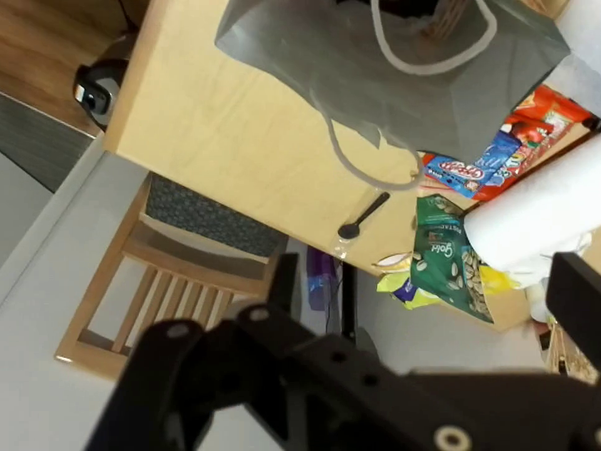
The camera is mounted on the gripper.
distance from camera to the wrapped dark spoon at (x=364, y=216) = 30.9 in
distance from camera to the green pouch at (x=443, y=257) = 27.6 in
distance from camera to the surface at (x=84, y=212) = 56.4 in
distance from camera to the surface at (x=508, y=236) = 25.3 in
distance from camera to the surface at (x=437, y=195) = 28.5 in
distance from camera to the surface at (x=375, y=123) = 13.5 in
